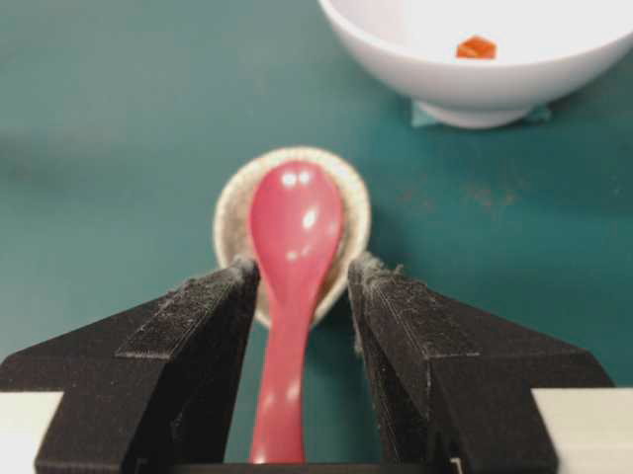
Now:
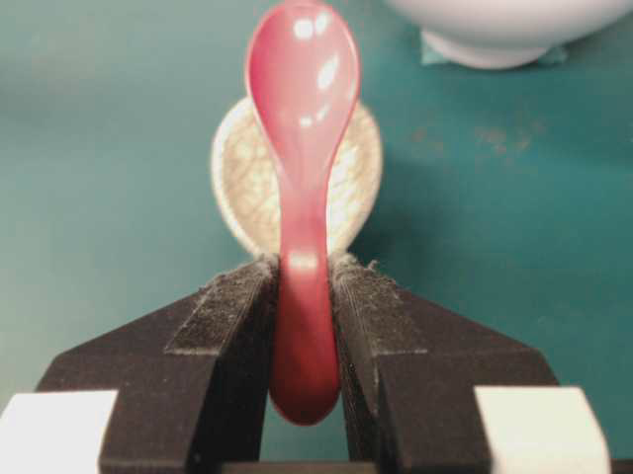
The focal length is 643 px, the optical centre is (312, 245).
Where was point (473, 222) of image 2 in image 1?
[459, 275]
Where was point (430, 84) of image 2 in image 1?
[421, 145]
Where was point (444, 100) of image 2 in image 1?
[433, 159]
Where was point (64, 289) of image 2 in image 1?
hidden
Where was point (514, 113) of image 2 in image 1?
[500, 169]
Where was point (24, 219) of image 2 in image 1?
[43, 282]
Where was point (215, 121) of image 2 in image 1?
[219, 186]
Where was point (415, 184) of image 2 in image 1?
[405, 240]
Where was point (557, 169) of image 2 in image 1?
[540, 222]
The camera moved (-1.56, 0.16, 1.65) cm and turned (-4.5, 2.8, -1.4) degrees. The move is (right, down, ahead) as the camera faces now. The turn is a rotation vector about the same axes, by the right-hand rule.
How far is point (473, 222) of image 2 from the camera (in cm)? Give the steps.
In image 1: (459, 275)
Lens distortion: small
Without the rotation = (459, 275) rotated by (4.5, -2.8, 1.4) degrees = (426, 228)
Parallax in x = 426 - 473 = -47 px
Pixels from centre = 426 - 312 = 114 px
Depth = (focal length × move right - pixels from centre × move ahead) / parallax = (643 × (-1.56) - 114 × 1.65) / (-47) = (-1003.08 - 188.1) / (-47) = -1191.18 / (-47) = 25.3 cm
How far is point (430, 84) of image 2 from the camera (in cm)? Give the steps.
In image 1: (421, 145)
Lens distortion: small
Without the rotation = (421, 145) rotated by (4.5, -2.8, 1.4) degrees = (393, 96)
Parallax in x = 393 - 430 = -37 px
Pixels from centre = 393 - 312 = 81 px
Depth = (focal length × move right - pixels from centre × move ahead) / parallax = (643 × (-1.56) - 81 × 1.65) / (-37) = (-1003.08 - 133.65) / (-37) = -1136.73 / (-37) = 30.7 cm
